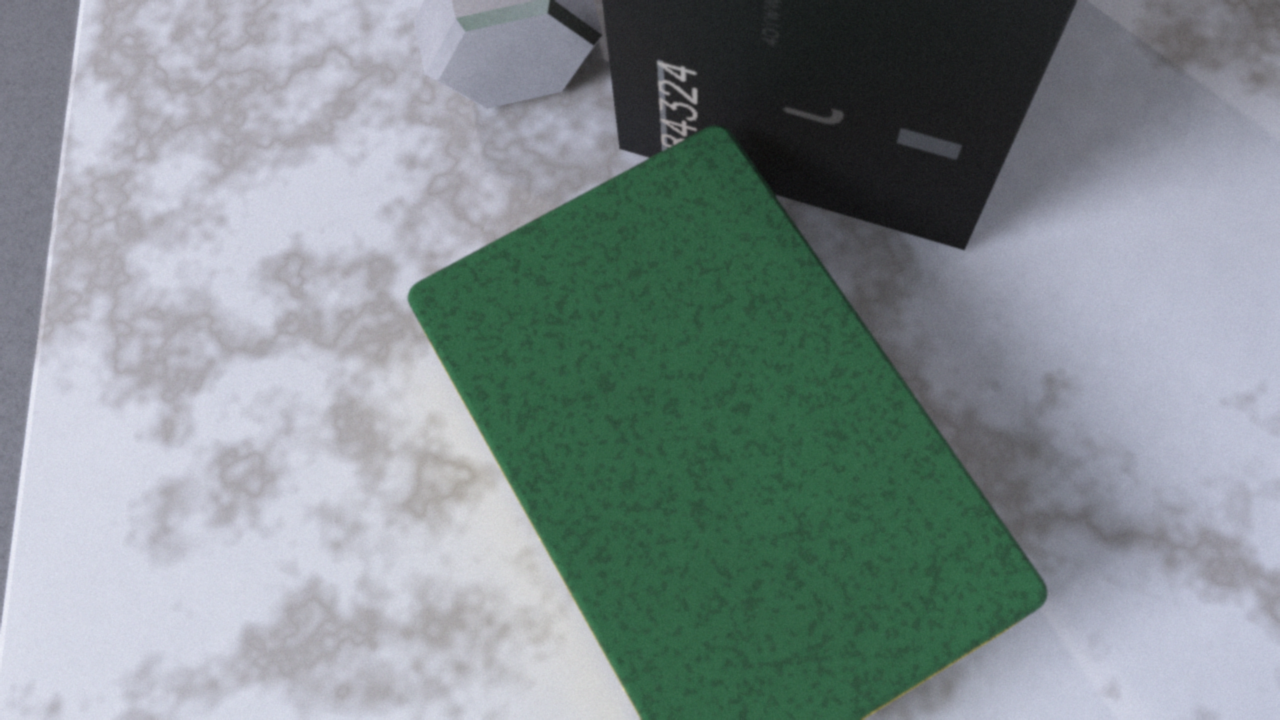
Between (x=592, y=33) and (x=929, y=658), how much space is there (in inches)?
5.28

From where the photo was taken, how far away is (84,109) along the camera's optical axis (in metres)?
0.275

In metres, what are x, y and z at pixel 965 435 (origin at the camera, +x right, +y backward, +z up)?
(0.061, -0.242, -0.014)

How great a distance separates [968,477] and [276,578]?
0.410 feet

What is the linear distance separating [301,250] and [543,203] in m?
0.049

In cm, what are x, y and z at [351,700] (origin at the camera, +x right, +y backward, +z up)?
(-5.1, -23.0, -6.0)

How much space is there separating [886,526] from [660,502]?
36mm

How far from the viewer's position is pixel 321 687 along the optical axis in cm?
23.1

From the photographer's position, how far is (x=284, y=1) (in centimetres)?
28.2

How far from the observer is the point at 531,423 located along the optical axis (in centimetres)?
21.6

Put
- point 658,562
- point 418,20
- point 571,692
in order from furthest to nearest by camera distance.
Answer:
1. point 418,20
2. point 571,692
3. point 658,562

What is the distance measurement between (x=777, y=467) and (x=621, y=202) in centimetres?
5.5

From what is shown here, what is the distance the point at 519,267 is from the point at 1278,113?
158mm

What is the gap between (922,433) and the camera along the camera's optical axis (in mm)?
213

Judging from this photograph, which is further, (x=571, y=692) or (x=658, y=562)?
(x=571, y=692)

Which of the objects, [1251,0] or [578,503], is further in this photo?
[1251,0]

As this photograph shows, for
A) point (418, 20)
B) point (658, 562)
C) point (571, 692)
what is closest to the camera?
point (658, 562)

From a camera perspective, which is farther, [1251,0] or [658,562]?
[1251,0]

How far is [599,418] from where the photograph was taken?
216mm

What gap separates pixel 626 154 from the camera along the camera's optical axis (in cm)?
26.6

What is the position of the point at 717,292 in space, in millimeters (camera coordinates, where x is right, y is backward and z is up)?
(13, -223, 12)

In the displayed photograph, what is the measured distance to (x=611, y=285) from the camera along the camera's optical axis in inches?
8.82

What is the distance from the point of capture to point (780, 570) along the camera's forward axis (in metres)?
0.206
